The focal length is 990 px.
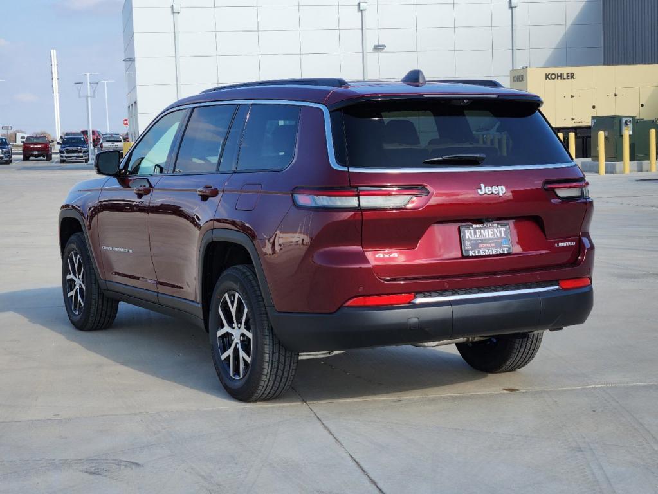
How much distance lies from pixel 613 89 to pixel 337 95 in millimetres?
37513

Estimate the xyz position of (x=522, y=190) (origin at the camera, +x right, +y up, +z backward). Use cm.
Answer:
(100, 29, -513)

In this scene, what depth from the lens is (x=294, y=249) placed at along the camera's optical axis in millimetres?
4957

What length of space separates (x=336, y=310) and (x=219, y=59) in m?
50.5

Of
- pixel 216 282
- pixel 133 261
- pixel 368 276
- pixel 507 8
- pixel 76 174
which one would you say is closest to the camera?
pixel 368 276

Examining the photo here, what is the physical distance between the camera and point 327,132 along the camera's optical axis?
503 centimetres

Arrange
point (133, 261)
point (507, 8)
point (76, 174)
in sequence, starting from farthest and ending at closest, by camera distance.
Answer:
1. point (507, 8)
2. point (76, 174)
3. point (133, 261)

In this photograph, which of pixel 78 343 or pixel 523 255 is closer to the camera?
pixel 523 255

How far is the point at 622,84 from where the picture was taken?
133 ft

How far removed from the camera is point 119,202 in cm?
710

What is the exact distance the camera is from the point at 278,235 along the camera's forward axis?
5051mm

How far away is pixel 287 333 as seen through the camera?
5.06 m

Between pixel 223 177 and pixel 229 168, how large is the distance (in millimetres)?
68

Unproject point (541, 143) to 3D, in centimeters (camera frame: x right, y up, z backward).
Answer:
(116, 57, -541)

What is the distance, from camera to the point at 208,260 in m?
5.90

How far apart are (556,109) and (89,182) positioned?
3434 cm

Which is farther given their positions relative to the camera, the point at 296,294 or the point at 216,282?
the point at 216,282

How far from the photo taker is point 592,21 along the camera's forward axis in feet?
183

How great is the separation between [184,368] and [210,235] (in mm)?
1171

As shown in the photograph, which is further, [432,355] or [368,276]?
[432,355]

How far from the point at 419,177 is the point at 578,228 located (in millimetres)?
1066

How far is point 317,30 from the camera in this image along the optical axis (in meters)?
54.6

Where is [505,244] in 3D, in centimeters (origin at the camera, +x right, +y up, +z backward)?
(91, 1, -513)
